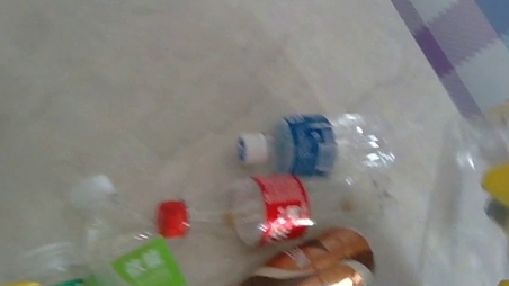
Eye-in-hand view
Which object is smaller, the bottle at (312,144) or the white cap at (252,144), in terms of real physical size?
Answer:
the white cap
Considering only the vertical axis of the image, is the white cap at (252,144) down or up from the red cap at (172,212)?
Answer:
up
Which is it in the photo: is the bottle to the left or to the right of the red cap at (172,212)?
Answer:
right
To put the red cap at (172,212) where the white cap at (252,144) is, should it go right or left in the photo?
Answer:
right
